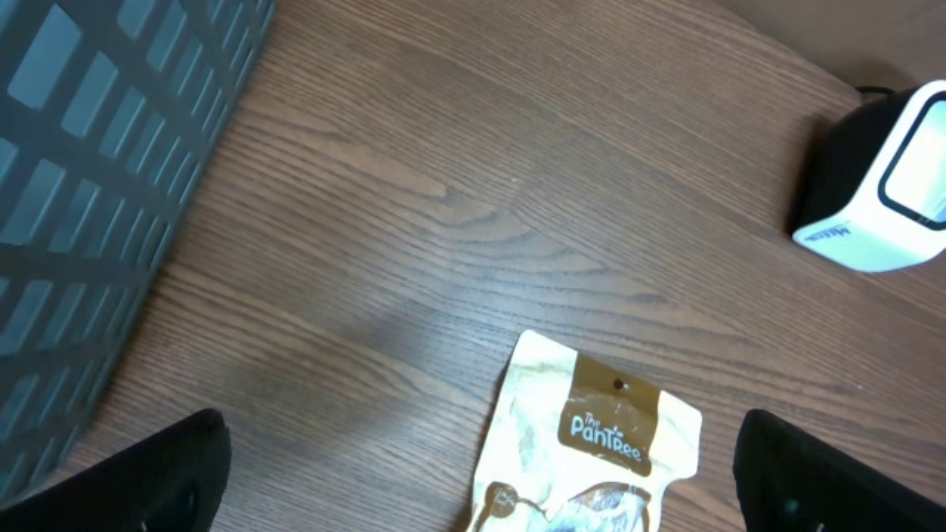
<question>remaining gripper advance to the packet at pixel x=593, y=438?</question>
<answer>Approx. 6.9 in.</answer>
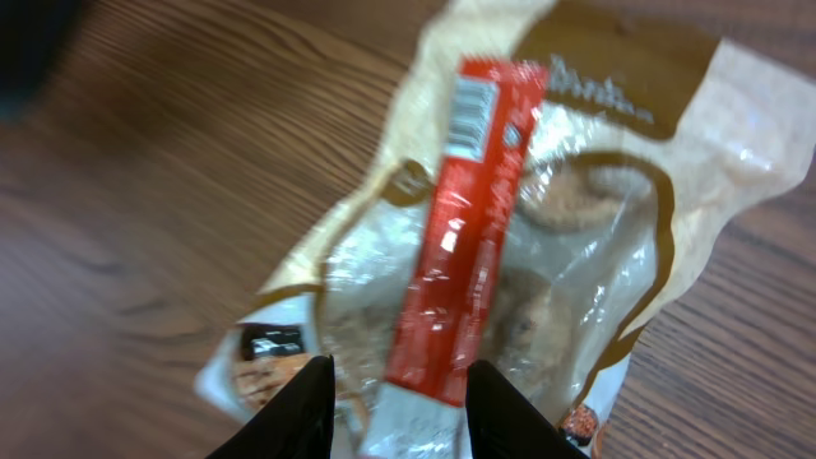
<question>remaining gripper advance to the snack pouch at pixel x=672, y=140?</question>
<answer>Approx. 2.7 in.</answer>
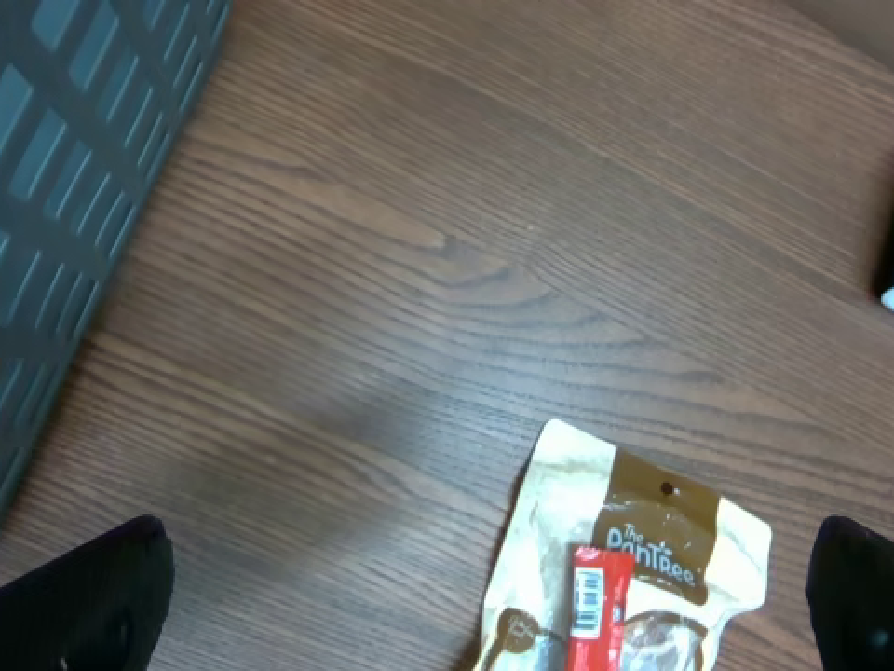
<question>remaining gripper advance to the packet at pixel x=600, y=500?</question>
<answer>Approx. 7.2 in.</answer>
